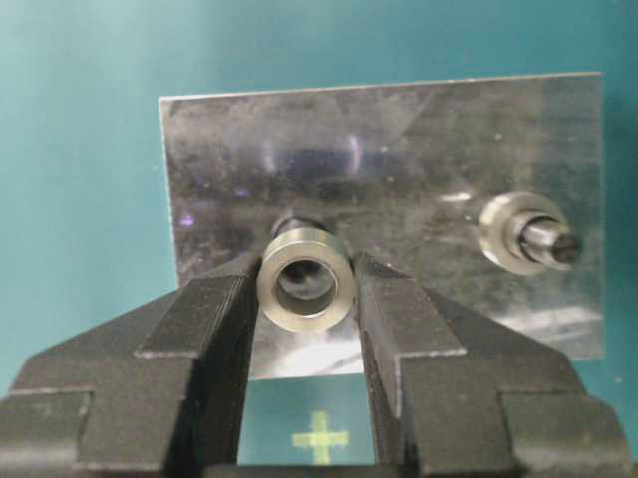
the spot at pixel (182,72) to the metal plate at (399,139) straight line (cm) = 8.5
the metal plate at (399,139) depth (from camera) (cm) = 22.1
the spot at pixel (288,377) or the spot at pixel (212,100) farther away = spot at pixel (288,377)
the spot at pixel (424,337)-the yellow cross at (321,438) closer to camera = spot at pixel (424,337)
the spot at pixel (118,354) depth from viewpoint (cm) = 8.9
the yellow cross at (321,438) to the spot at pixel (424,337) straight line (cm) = 17.5
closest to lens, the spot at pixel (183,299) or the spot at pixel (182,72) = spot at pixel (183,299)
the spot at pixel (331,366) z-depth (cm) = 23.0
